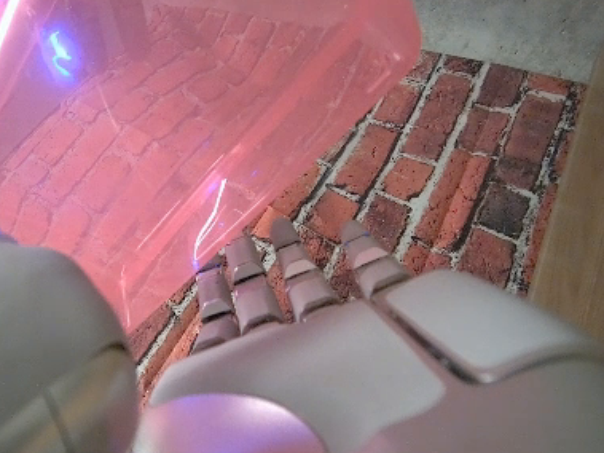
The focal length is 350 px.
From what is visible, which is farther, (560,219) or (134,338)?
(560,219)

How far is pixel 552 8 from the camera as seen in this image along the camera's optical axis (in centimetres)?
70.8

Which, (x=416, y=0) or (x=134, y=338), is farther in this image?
(x=416, y=0)

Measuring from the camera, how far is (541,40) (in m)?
0.738

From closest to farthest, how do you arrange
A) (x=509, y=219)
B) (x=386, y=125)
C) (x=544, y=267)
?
1. (x=544, y=267)
2. (x=509, y=219)
3. (x=386, y=125)

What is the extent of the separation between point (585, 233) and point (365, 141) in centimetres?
31.1

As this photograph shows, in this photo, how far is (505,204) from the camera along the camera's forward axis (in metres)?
0.596

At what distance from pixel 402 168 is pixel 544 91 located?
0.885 feet

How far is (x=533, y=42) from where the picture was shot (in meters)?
0.741

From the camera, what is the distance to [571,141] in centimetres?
65.5

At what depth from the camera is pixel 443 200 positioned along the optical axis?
0.598 metres

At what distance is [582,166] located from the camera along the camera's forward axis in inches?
21.71

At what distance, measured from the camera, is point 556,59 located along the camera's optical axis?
29.35 inches

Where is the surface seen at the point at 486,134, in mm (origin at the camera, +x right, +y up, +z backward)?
(284, 135, -672)

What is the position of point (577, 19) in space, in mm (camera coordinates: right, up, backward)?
(423, 303, -710)

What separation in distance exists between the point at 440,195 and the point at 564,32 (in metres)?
0.354

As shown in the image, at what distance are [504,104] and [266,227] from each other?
0.460 meters
